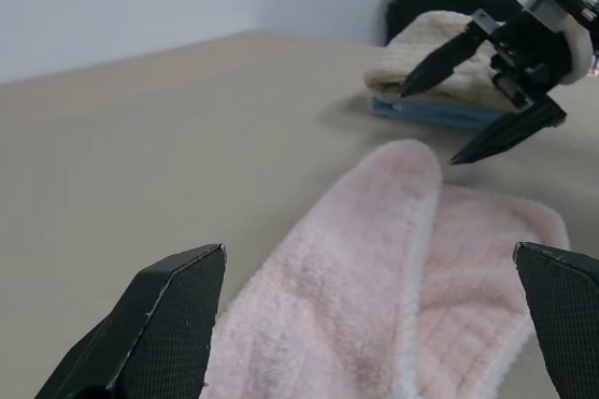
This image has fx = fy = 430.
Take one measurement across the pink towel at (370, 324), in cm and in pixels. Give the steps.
True size ≈ 13.2 cm
Edges: (238, 297), (516, 354)
Size in the image = sqrt((516 - 238)^2 + (354 - 297)^2) = 284 px
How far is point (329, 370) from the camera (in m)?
0.17
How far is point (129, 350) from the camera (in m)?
0.06
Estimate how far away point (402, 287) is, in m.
0.21
